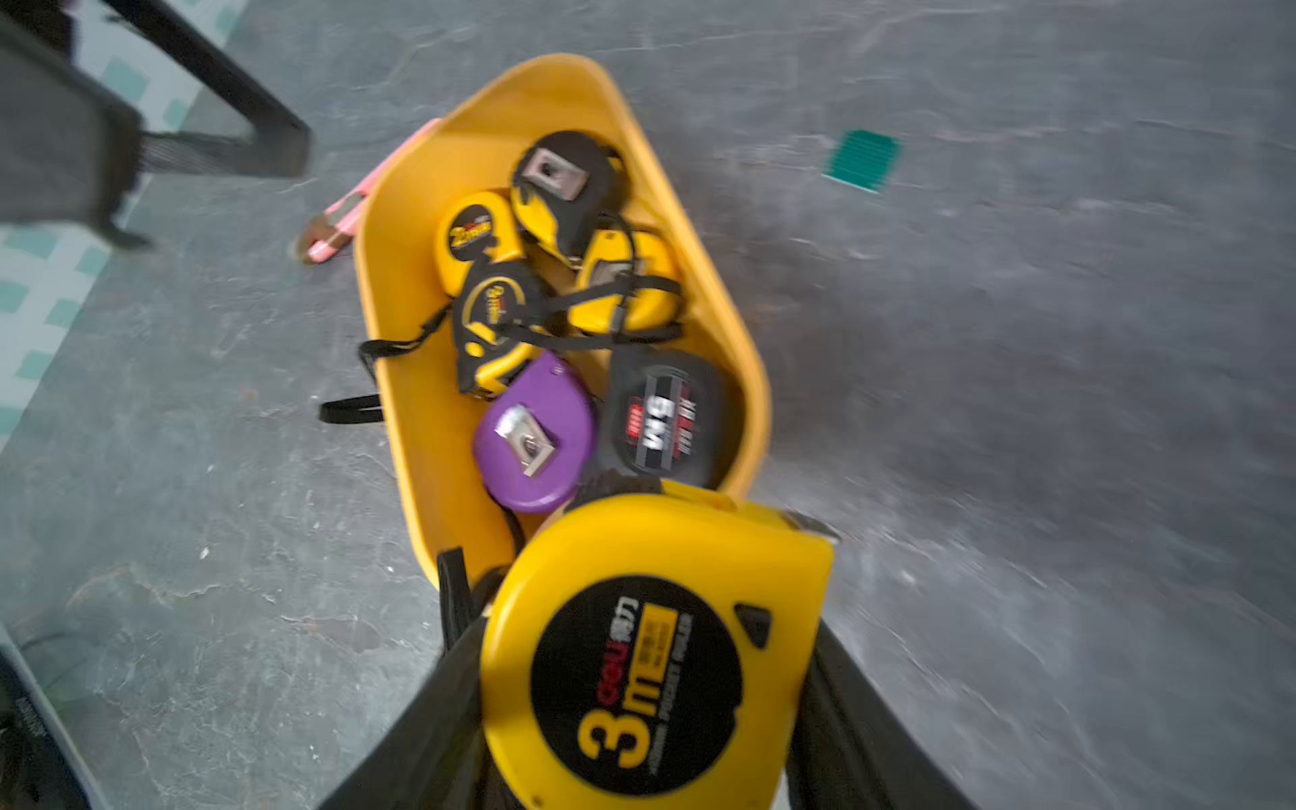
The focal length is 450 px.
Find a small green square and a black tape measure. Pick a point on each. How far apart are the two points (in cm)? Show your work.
Small green square: at (861, 164), depth ≈ 24.3 cm
Black tape measure: at (569, 175), depth ≈ 25.6 cm
Gap in the image plane ≈ 15.9 cm
Depth gap = 25.6 − 24.3 = 1.3 cm
Straight-line distance = √(gap in the image plane² + depth gap²) = √(15.9² + 1.3²) = 16.0 cm
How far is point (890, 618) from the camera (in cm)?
19.3
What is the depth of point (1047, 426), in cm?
19.1
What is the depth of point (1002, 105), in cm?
22.7
